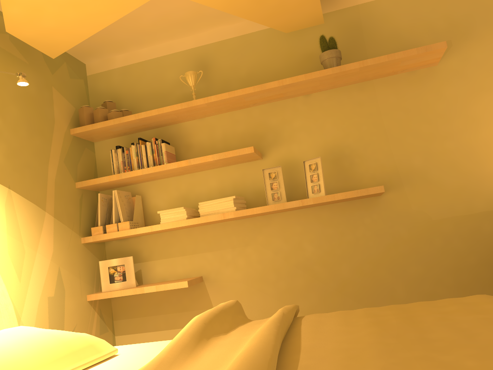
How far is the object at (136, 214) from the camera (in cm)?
311.5
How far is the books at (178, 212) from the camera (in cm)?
303.9
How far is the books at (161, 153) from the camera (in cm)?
309.8
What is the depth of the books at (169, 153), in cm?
307.9
